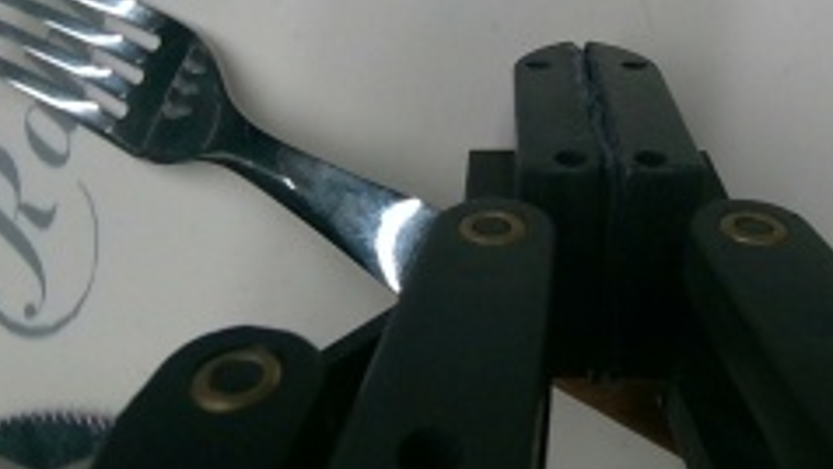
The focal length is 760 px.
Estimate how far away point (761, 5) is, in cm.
10.7
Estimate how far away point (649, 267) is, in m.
0.083
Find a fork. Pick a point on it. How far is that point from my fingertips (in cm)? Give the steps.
Where the fingertips would meet: at (596, 153), depth ≈ 11.2 cm
Fork: at (127, 78), depth ≈ 13.2 cm
Ahead = object depth - fingertip depth = 13.2 - 11.2 = 2.0 cm
Right of the fingertips ≈ -8.0 cm
Down from the fingertips ≈ -1.3 cm
Straight-line distance = sqrt(ahead^2 + right^2 + down^2) = sqrt(2.0^2 + (-8.0)^2 + (-1.3)^2) = 8.3 cm
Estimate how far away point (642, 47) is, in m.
0.111
